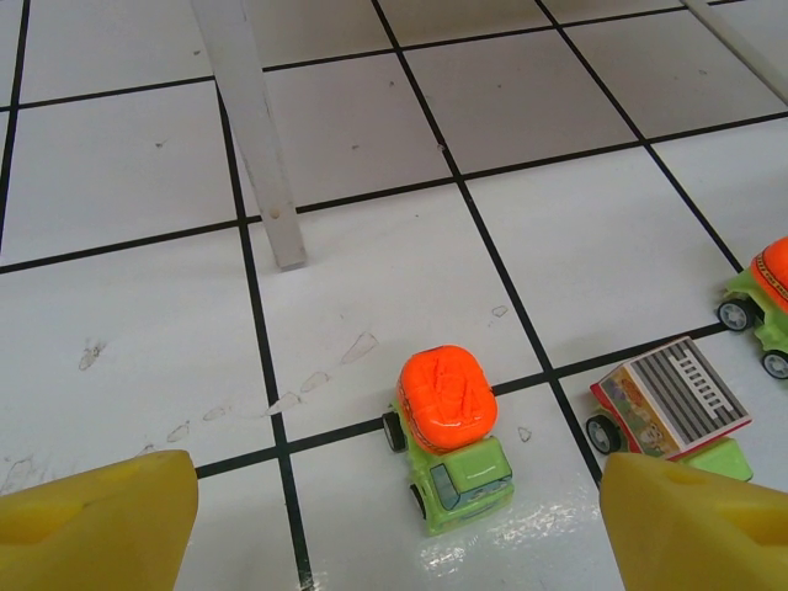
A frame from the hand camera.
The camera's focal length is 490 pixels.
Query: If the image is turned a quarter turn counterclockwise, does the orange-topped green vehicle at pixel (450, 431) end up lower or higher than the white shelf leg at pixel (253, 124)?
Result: higher
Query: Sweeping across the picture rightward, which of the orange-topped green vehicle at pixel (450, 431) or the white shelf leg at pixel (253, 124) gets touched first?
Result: the white shelf leg
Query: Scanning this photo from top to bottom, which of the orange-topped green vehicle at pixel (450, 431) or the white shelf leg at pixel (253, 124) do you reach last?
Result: the orange-topped green vehicle
